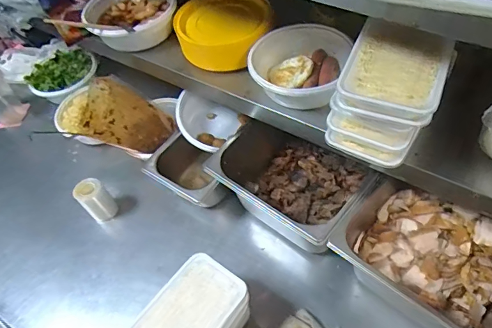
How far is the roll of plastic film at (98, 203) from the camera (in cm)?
83.0
